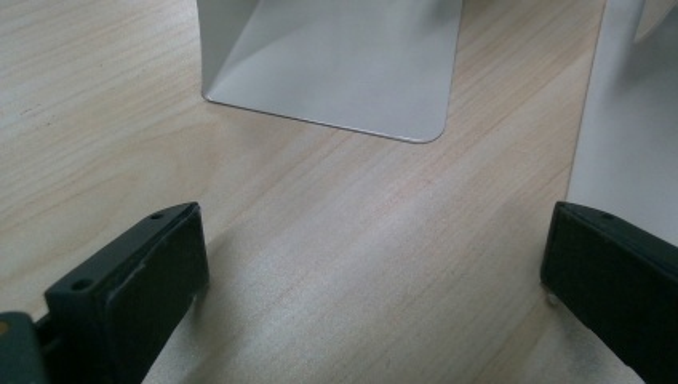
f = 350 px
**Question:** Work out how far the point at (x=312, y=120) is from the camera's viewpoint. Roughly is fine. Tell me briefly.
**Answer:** The camera is 12 centimeters from the point at (x=312, y=120).

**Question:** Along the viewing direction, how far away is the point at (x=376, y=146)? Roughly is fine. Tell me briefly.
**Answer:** 12 centimeters.

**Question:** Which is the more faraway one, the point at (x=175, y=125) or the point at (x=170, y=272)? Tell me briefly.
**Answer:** The point at (x=175, y=125) sits farther back.

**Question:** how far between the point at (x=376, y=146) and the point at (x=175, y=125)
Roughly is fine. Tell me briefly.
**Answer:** The distance is about 7 centimeters.

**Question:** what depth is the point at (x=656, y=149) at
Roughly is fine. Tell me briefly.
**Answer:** Close to 12 centimeters.

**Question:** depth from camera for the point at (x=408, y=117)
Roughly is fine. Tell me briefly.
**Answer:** Maybe 12 centimeters.

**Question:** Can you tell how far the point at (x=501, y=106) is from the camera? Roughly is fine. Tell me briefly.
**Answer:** Maybe 13 centimeters.

